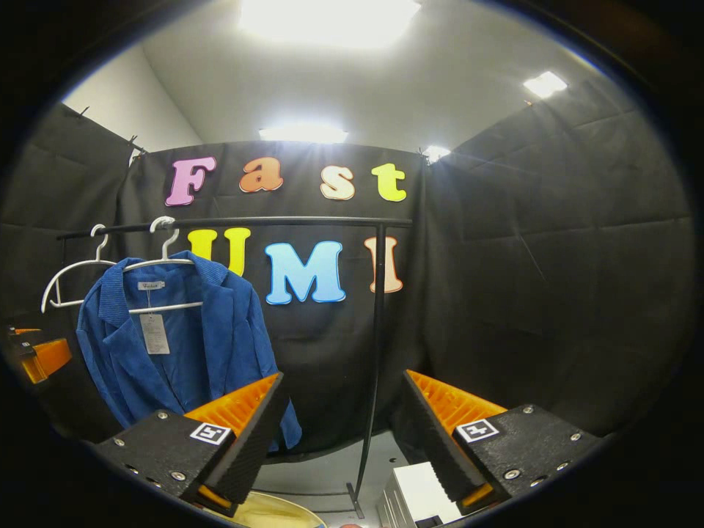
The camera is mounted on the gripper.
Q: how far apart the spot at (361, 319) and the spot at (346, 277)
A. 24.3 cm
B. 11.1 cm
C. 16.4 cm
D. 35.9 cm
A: A
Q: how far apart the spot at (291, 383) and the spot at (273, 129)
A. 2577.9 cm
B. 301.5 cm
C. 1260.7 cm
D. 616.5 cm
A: B
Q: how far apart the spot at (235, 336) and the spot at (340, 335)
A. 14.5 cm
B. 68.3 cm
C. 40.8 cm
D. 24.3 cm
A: B
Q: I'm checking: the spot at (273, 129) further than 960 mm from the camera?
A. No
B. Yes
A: B
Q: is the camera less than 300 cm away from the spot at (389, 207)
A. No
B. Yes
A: B
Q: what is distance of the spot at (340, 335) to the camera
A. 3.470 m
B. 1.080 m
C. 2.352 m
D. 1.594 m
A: B
